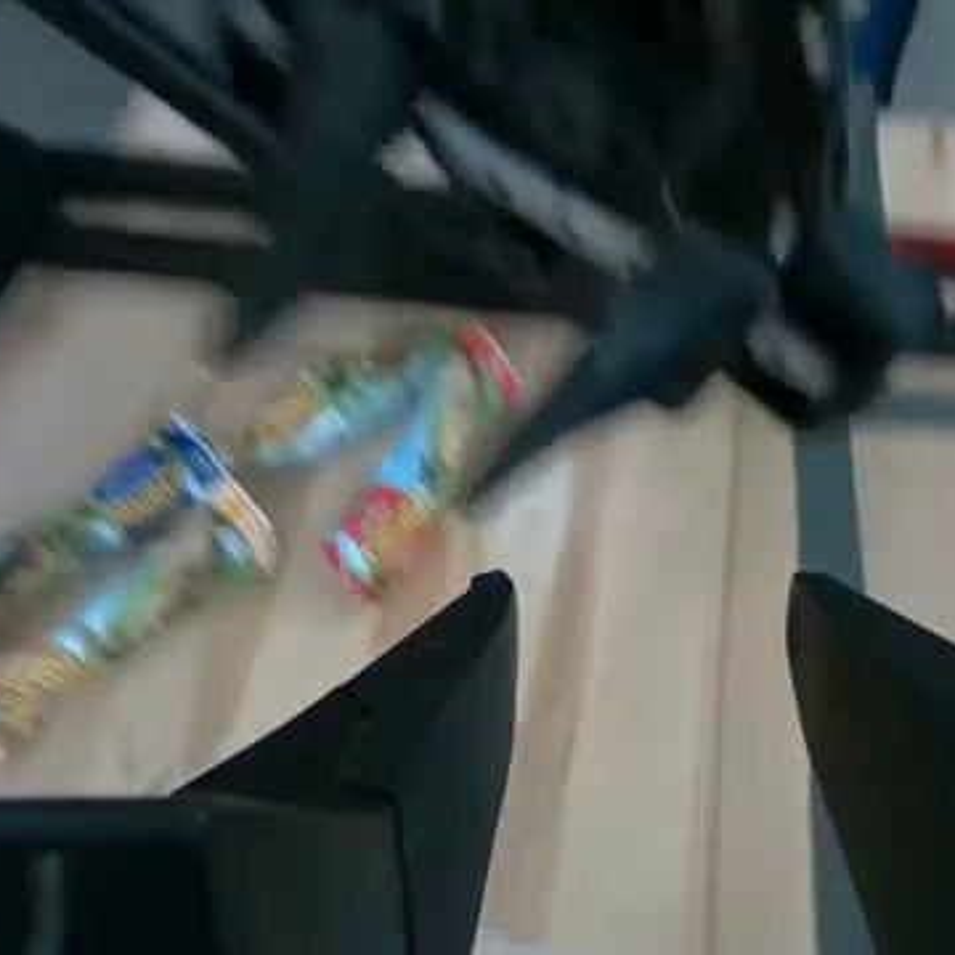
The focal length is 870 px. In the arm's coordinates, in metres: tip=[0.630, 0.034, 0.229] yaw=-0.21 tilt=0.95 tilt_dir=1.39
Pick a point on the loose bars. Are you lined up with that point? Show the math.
Loose bars: pixel (147, 569)
Where the gripper would land if lowered vertically: (647, 899)
Offset right in the image ~ -0.192 m
Offset up in the image ~ 0.111 m
Image right, in the arm's axes = (cos(yaw), sin(yaw)) = (cos(-0.21), sin(-0.21)) = (0.978, -0.208)
Image up, in the arm's axes = (-sin(yaw), cos(yaw)) = (0.208, 0.978)
Move = offset right * image right + offset up * image up = -0.192 * (0.978, -0.208) + 0.111 * (0.208, 0.978) = (-0.165, 0.148) m
Goal = tip + move = (0.630, 0.034) + (-0.165, 0.148) = (0.465, 0.182) m
Distance to move = sqrt((-0.165)**2 + 0.148**2) = 0.222 m
Lined up (within 0.02 m)? 0.222 >= 0.02, so no
